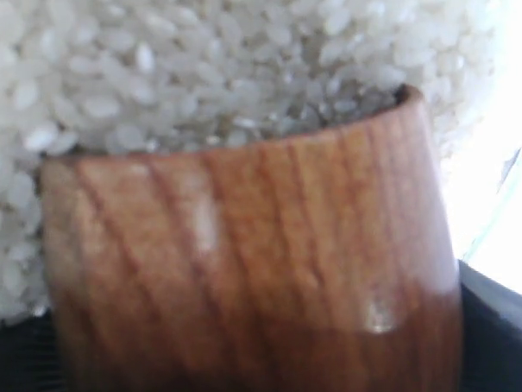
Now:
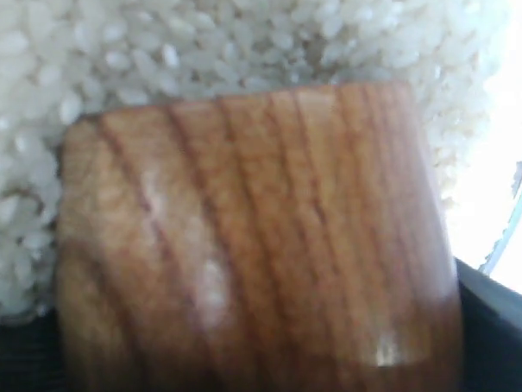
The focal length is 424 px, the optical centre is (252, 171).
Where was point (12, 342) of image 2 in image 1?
on the gripper
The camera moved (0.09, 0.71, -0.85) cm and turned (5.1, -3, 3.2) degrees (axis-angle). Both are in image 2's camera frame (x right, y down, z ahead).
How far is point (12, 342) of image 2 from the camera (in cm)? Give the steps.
Same point in image 1: it moves with the camera, so can't triangulate
Depth by eye ≈ 7.1 cm
